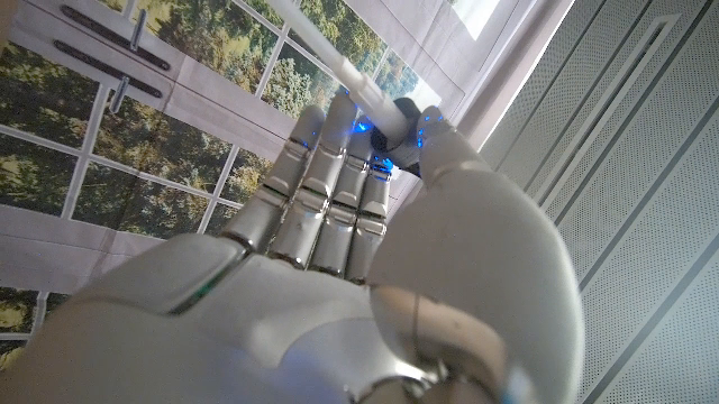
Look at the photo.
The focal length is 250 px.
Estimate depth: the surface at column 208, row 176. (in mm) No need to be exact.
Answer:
501
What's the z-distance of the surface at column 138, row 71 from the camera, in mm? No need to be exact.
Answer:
396
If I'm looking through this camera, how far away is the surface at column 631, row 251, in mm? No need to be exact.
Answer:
908
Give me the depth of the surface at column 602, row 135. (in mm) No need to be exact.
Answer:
1072
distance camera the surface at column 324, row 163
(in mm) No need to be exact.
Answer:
125
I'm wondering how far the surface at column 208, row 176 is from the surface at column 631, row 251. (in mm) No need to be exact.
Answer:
1357
